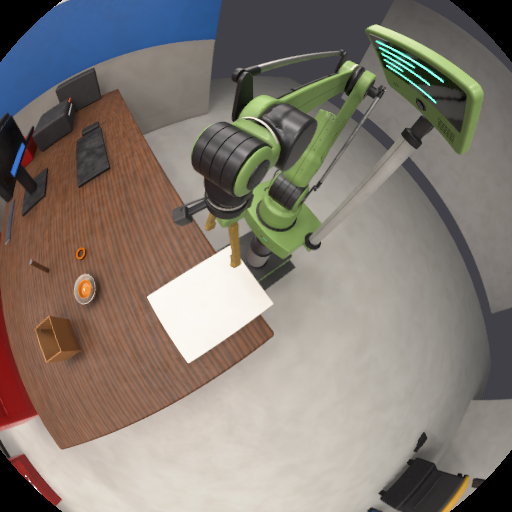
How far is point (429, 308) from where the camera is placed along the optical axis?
6.827ft

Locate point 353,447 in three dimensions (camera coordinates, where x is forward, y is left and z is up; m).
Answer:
(1.214, -1.112, -2.184)

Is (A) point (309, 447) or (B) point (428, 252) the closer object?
(A) point (309, 447)

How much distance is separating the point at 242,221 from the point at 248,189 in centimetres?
174.3

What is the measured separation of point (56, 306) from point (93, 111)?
68.78 inches

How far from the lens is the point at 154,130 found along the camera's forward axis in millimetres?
2236

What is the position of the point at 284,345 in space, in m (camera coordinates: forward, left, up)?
(1.572, -0.252, -0.790)

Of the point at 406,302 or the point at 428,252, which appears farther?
the point at 428,252

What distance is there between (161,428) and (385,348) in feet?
8.103

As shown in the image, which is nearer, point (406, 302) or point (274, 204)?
point (274, 204)

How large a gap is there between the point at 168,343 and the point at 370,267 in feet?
7.414

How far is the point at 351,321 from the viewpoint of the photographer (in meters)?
1.771

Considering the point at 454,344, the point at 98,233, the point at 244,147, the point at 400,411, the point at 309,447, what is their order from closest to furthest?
the point at 244,147, the point at 98,233, the point at 309,447, the point at 400,411, the point at 454,344

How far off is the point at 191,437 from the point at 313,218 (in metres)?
1.978

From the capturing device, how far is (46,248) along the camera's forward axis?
557 millimetres

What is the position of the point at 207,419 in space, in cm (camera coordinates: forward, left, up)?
(119.8, 41.3, -139.3)

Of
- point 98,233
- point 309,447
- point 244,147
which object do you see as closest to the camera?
point 244,147

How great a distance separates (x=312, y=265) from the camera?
190.9 centimetres

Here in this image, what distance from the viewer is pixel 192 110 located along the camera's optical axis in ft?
7.680

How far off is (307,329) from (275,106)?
5.782 ft

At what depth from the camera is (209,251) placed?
0.734m

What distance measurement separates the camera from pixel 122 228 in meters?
0.689

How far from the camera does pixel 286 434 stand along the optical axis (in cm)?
124.2
